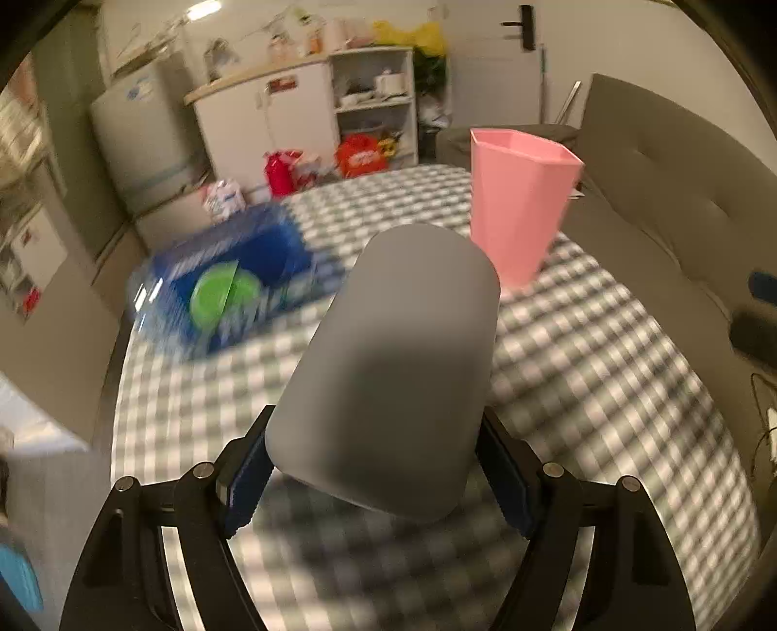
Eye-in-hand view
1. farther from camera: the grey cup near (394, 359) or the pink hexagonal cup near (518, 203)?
pink hexagonal cup
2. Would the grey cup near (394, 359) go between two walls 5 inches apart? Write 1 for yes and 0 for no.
1
